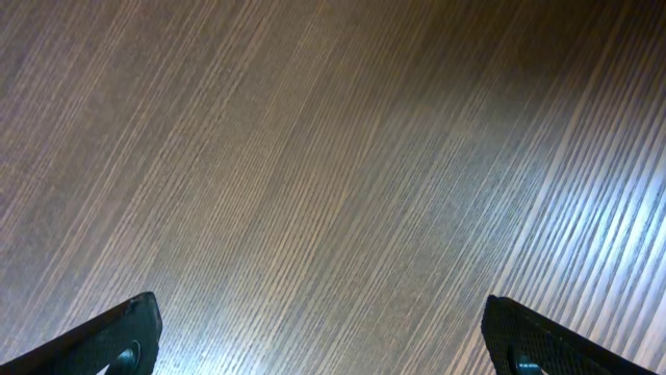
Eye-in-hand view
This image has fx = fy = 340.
Range to pixel column 229, row 58, in centimetres?

24.1 cm.

Range to pixel column 376, row 272, in centimetres?

23.4 cm.

Range to pixel column 253, row 88, in centimetres?

24.0 cm.

Range to pixel column 619, row 79, in centimetres?

24.1 cm.

